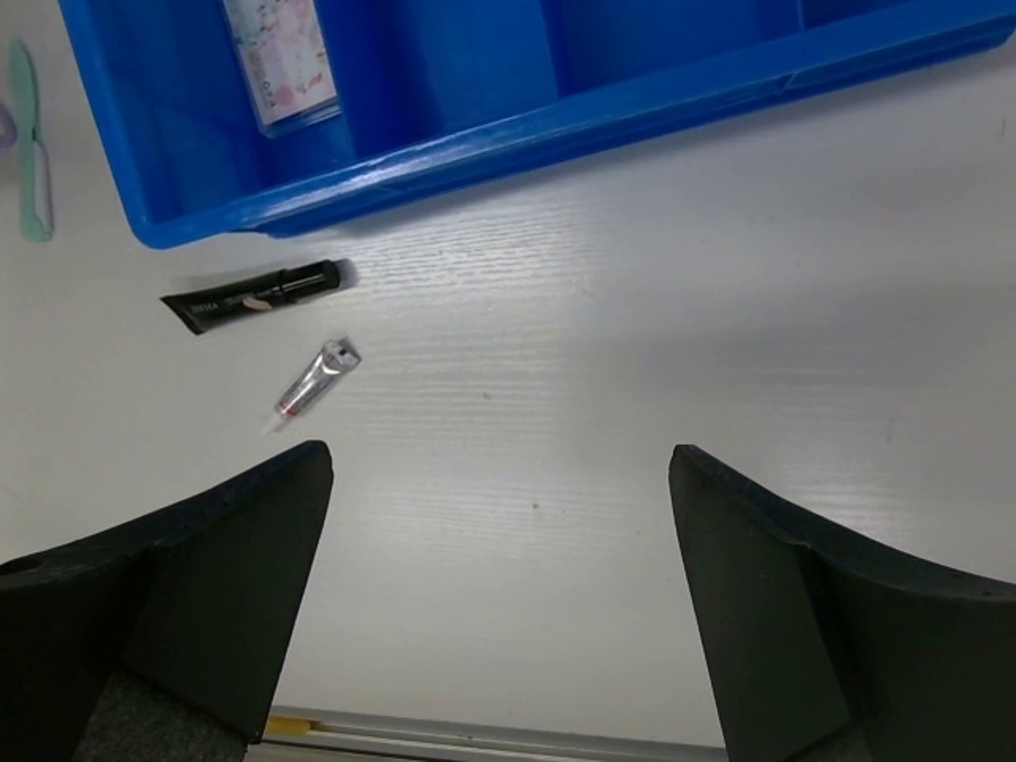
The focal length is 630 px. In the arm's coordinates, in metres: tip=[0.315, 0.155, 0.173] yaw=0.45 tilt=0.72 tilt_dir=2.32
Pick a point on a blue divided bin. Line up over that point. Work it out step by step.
Blue divided bin: pixel (464, 91)
Spot straight below the gripper: (594, 358)
Error right in the image ≈ -0.062 m
Error up in the image ≈ 0.122 m
Image right, in the arm's axes = (cos(yaw), sin(yaw)) = (cos(0.45), sin(0.45)) = (0.900, 0.435)
Image up, in the arm's axes = (-sin(yaw), cos(yaw)) = (-0.435, 0.900)
Move = error right × image right + error up × image up = -0.062 × (0.900, 0.435) + 0.122 × (-0.435, 0.900) = (-0.109, 0.083) m
Goal = tip + move = (0.315, 0.155) + (-0.109, 0.083) = (0.206, 0.238) m
Distance to move = √((-0.109)² + 0.083²) = 0.137 m
Already lined up (within 0.02 m)? 0.137 ≥ 0.02, so no
